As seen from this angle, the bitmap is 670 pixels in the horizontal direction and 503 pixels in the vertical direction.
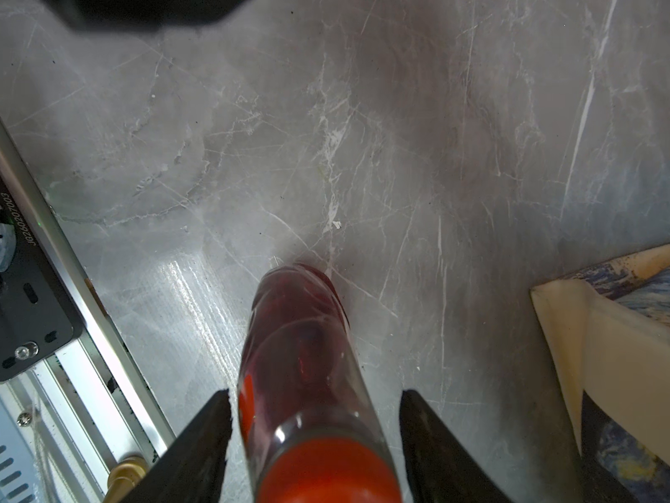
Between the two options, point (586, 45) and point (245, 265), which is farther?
point (586, 45)

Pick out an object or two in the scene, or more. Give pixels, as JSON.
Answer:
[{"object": "loose dark red bottle", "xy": [301, 340]}]

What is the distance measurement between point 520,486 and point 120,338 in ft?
1.21

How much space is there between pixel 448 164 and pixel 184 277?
246mm

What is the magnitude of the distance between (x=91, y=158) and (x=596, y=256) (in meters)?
0.45

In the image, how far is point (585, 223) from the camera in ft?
0.91

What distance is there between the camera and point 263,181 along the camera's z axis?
23.5cm

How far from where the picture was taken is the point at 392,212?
0.25m

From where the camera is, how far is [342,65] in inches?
9.64

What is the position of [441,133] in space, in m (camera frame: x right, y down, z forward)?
(0.094, -0.099, 0.258)

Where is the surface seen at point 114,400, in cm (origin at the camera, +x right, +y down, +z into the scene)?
(-18.2, 11.4, 22.1)

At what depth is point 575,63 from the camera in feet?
0.91

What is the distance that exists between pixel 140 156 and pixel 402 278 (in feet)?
0.79

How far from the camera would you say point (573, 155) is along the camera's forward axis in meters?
0.28

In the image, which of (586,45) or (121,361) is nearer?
(121,361)

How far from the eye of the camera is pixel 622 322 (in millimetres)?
203

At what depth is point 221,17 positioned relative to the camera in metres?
0.23

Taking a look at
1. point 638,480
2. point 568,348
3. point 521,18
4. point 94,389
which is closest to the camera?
point 638,480
